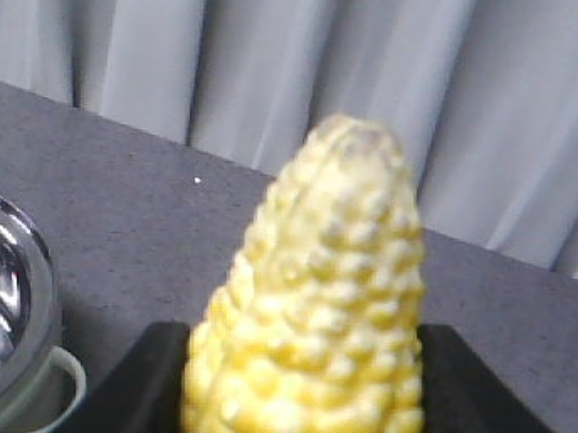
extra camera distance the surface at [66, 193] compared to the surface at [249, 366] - 26.6 inches
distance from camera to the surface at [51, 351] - 19.7 inches
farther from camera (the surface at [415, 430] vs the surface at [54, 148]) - the surface at [54, 148]
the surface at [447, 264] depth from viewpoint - 31.7 inches
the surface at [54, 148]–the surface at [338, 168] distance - 29.9 inches
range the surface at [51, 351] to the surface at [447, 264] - 16.7 inches
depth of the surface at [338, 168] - 4.0 inches
